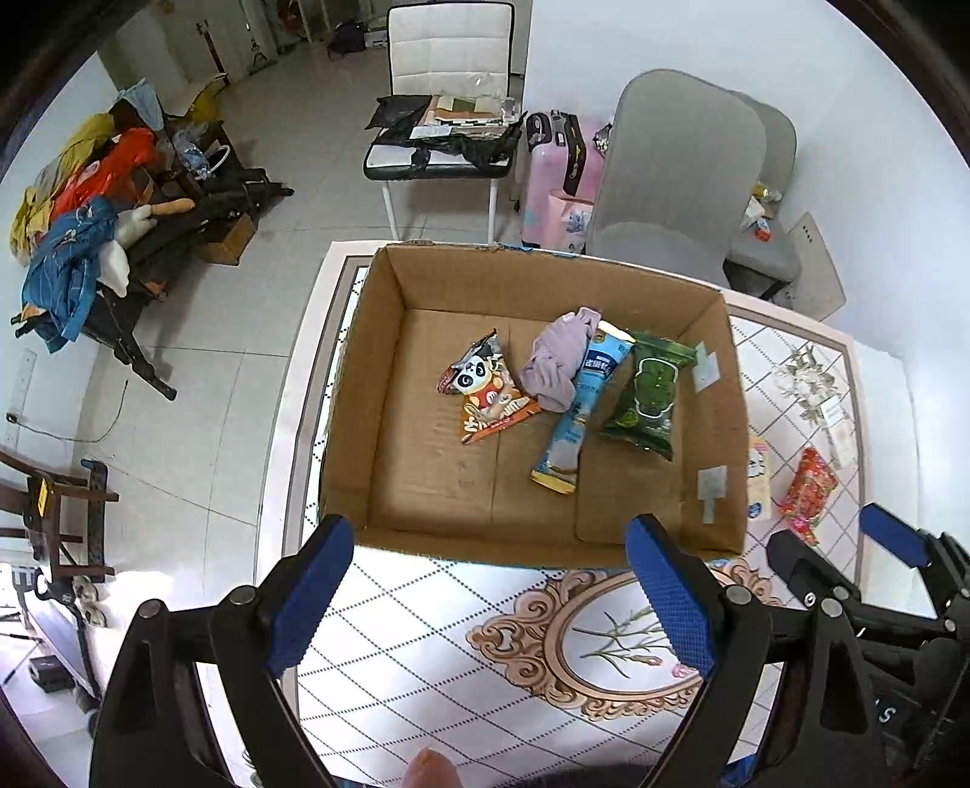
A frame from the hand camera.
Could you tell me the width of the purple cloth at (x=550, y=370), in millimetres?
Around 50 millimetres across.
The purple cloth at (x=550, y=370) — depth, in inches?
The camera is 13.2 inches from the purple cloth at (x=550, y=370).
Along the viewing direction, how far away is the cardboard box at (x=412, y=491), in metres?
0.347 metres.
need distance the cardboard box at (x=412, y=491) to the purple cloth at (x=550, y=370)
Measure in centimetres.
Around 17.3 centimetres, point to point.
